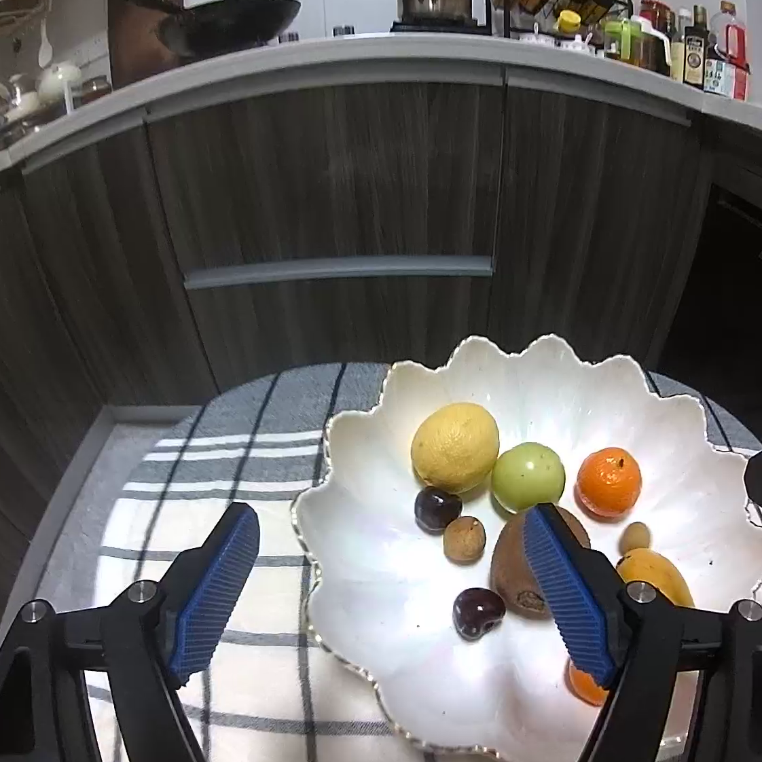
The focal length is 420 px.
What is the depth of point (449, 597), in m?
0.22
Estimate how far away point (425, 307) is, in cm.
76.4
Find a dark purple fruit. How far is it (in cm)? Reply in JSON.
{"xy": [477, 609], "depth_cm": 19.6}
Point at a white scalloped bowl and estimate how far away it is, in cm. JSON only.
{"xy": [496, 695], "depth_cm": 17.5}
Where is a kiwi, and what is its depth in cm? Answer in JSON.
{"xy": [511, 576], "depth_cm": 19.5}
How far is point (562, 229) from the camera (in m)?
0.65
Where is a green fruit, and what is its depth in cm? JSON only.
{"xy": [530, 475], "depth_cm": 23.7}
